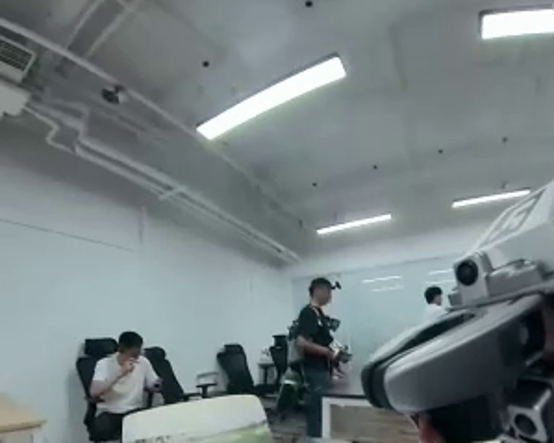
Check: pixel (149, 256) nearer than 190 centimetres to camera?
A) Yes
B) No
B) No
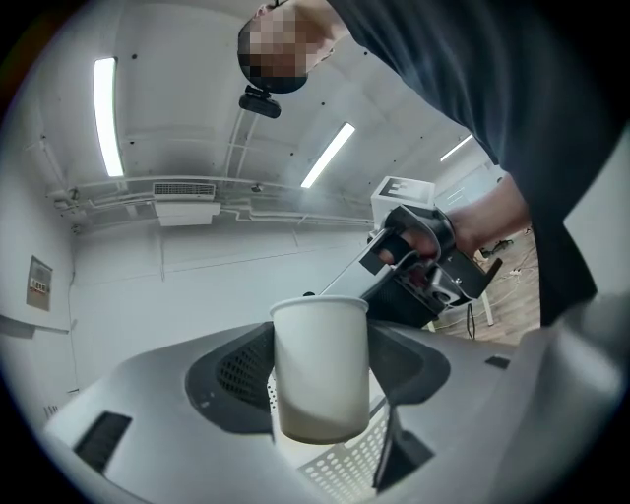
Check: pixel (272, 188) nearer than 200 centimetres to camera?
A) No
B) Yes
A) No
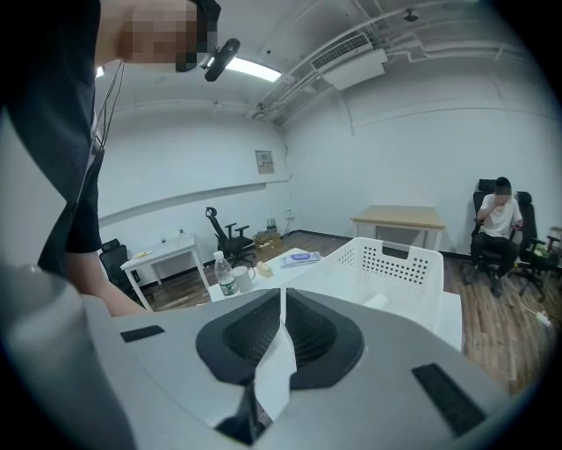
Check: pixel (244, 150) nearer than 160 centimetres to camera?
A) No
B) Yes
A) No
